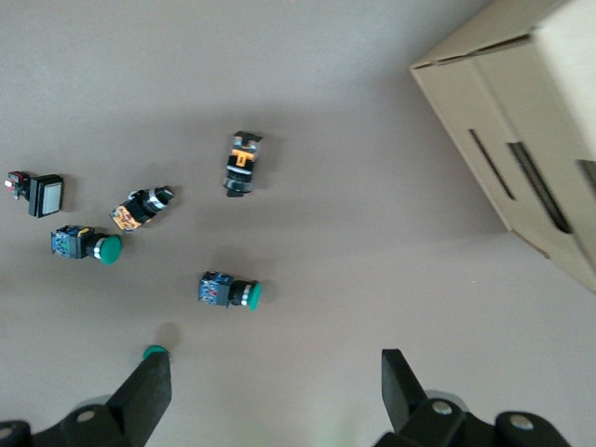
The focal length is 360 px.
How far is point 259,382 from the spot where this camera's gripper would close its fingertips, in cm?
44.2

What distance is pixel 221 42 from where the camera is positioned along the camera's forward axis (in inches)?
15.59

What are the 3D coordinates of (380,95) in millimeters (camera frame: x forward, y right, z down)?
(407, 91, -147)

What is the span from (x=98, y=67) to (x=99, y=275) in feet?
0.906

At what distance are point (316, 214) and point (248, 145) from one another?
0.123 m

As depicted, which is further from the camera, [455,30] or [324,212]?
[324,212]

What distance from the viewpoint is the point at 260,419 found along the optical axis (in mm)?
589

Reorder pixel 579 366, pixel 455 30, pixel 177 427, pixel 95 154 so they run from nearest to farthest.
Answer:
1. pixel 455 30
2. pixel 95 154
3. pixel 579 366
4. pixel 177 427

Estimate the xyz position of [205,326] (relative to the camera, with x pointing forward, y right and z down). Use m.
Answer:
(0.530, -0.140, 0.150)

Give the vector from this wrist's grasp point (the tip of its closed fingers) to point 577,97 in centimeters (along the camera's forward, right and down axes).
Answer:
(0.7, 14.4, -12.1)

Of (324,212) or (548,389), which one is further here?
(548,389)

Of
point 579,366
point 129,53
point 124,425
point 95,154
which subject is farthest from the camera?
point 579,366

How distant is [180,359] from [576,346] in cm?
58.2

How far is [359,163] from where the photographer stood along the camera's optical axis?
43.5 cm

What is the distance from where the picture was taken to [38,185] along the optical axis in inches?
17.08

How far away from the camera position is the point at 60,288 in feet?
1.707

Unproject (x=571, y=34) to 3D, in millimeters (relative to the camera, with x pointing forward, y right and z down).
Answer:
(162, 123, -86)

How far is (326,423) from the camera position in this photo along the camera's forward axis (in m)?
0.584

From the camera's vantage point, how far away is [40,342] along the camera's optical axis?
0.556m

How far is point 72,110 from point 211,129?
171 millimetres

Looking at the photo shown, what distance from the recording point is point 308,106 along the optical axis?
415 mm

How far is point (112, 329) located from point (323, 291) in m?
0.326

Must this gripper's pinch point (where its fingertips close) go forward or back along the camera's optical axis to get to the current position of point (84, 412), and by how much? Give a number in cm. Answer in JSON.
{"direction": "back", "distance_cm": 6.0}

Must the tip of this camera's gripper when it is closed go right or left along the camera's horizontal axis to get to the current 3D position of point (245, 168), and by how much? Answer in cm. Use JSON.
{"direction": "left", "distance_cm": 5.2}

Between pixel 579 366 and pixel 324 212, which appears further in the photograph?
pixel 579 366

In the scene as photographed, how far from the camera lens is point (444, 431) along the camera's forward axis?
0.307 ft

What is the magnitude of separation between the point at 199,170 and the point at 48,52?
0.696 feet
